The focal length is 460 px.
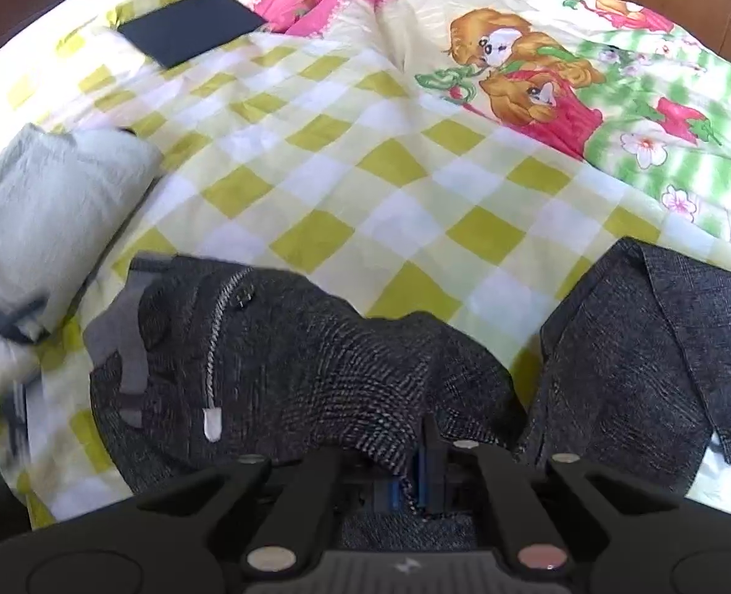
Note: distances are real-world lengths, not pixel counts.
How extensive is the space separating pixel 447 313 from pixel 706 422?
0.201 metres

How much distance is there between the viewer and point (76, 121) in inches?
20.27

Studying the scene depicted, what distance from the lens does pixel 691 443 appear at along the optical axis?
23.3 cm

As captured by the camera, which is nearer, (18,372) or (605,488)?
(605,488)

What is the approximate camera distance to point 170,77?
57.7 centimetres

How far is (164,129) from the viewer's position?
19.23 inches

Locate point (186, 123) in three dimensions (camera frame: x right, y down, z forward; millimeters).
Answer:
(-215, -206, 492)

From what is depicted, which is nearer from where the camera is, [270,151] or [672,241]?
[672,241]

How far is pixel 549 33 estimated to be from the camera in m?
0.676

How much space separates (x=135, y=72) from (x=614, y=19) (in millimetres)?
866

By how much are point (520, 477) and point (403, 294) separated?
256 mm

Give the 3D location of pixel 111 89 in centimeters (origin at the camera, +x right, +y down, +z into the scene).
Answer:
(-38.2, -30.8, 55.9)

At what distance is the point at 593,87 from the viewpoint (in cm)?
51.5

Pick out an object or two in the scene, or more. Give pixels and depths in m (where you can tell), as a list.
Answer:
- leg (690, 344)
- chequered bedspread (350, 160): 0.419 m
- folded pale green cloth (35, 209): 0.345 m

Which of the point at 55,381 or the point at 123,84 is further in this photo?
the point at 123,84

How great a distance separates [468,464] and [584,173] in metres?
0.435

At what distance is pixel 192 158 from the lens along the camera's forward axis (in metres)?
0.442

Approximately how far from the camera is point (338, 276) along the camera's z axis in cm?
34.4
